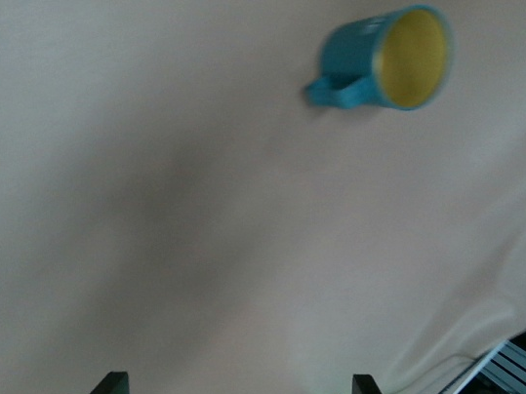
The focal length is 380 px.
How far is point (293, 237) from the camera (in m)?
0.438
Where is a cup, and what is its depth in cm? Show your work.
Location: (404, 67)
Edges: (321, 55), (450, 58)
Size in pixels = sqrt((450 - 321)**2 + (58 - 55)**2) = 129 px
Physical size ~ 11.7 cm
Distance = focal length * physical size / size in pixels = 380 * 11.7 / 129 = 34.5 cm
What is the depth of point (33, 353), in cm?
36.5
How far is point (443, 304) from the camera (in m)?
0.597
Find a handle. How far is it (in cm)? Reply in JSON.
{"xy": [324, 92], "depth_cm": 34.6}
